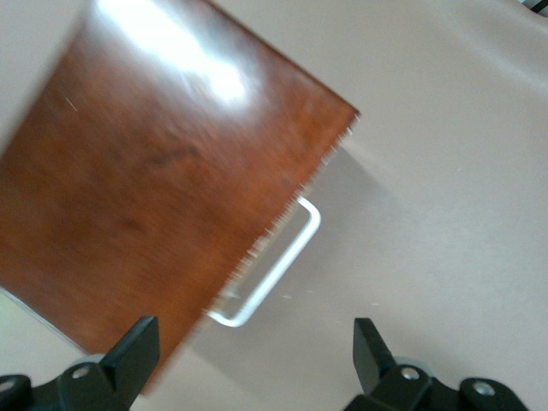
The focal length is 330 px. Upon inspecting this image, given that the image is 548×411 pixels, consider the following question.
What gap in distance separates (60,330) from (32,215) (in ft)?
0.380

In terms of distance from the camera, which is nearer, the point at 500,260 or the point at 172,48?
the point at 172,48

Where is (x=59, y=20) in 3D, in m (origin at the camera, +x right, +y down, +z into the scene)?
(-0.342, -0.298, 0.518)

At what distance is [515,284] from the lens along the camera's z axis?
487 millimetres

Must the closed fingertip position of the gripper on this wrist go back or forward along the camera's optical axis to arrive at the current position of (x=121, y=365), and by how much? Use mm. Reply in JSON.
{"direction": "back", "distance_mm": 47}

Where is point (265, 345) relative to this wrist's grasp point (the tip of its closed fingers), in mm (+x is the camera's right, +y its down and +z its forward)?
(-7, 155, 362)

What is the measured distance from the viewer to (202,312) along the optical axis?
1.014ft

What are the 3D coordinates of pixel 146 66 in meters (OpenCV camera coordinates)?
(-0.117, -0.129, 0.298)

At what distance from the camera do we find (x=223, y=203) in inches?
11.88

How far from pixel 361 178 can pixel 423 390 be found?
41.8cm

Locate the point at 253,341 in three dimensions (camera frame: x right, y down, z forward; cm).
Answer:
(-3.6, 21.1, 52.8)

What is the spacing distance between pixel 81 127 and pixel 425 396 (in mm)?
335

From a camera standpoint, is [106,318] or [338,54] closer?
[106,318]

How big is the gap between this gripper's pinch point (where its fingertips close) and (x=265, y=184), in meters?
0.158

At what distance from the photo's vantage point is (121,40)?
0.979 feet

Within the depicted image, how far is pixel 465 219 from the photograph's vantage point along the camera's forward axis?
48.7cm

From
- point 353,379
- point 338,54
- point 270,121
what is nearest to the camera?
point 270,121

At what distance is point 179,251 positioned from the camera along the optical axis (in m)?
0.307

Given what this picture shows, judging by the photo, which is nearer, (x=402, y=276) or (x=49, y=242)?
(x=49, y=242)

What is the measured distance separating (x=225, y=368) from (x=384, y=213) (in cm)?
35.2

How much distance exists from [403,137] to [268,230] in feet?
0.970

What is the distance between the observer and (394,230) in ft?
1.630

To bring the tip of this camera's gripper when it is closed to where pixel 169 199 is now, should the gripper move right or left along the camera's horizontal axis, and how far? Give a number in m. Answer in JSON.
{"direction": "left", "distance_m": 0.089}

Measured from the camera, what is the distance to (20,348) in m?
0.561

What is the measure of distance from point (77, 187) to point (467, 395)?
333 millimetres

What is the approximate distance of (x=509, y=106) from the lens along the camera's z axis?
0.471 meters

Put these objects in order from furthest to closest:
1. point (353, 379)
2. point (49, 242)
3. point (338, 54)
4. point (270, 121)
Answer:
point (353, 379)
point (338, 54)
point (49, 242)
point (270, 121)
